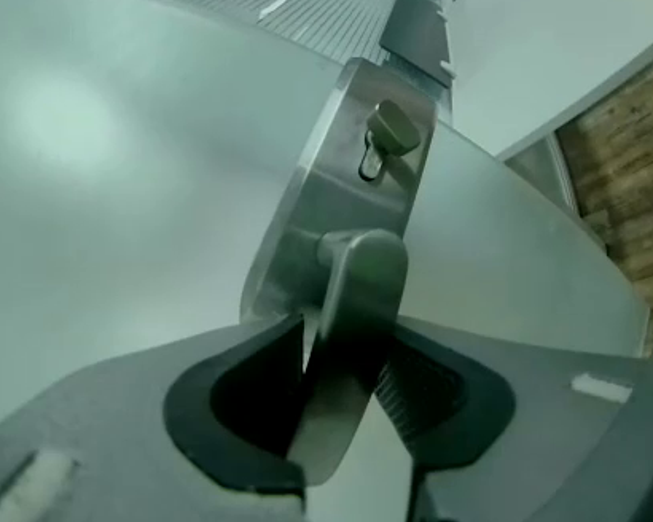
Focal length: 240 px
[request] What is the distance between the camera and the spot at (187, 75)?
[A] 2.015 m [B] 0.290 m [C] 1.056 m [D] 0.554 m
[reply] B
[request] How far apart are the spot at (230, 186) and the spot at (187, 75) in real space, point to point?
[A] 0.226 m [B] 0.110 m [C] 0.467 m
[reply] A
[request] Does the spot at (518, 43) appear deeper in the image than the spot at (359, 5)?
[A] No [B] Yes
[reply] A
[request] Compute the norm of the vector from the spot at (359, 5) to the spot at (217, 140).
[A] 0.718 m [B] 1.333 m [C] 0.387 m
[reply] A
